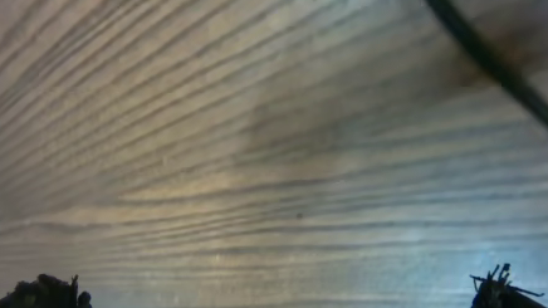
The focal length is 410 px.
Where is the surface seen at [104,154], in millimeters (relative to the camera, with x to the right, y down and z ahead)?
(-90, 0, 217)

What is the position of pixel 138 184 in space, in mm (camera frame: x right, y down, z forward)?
(-71, 16, 216)

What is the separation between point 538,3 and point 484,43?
0.02 m

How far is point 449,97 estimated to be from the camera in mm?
142

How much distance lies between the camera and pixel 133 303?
10.03 inches

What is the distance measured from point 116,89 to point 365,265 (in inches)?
5.65

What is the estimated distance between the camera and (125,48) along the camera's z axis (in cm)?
18.8

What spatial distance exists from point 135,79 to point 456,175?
0.15m

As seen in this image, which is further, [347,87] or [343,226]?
[343,226]

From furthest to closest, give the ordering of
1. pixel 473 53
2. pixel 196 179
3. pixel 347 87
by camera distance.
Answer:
pixel 196 179 > pixel 347 87 > pixel 473 53

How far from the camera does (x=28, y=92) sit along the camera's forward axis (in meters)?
0.22

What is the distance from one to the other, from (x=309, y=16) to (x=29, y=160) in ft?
0.63

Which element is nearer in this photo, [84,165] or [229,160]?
[229,160]

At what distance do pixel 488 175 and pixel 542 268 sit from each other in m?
0.04

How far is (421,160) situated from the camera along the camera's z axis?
0.15m

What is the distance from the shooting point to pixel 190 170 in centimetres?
19.9

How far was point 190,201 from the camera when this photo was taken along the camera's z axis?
206 mm

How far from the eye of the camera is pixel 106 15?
0.19 meters

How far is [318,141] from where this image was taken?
167 millimetres

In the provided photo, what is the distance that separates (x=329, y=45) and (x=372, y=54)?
16mm

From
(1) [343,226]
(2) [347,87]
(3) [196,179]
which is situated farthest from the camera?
(3) [196,179]

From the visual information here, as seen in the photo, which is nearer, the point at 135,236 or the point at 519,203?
the point at 519,203

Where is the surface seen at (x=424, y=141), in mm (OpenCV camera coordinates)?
(56, -5, 151)
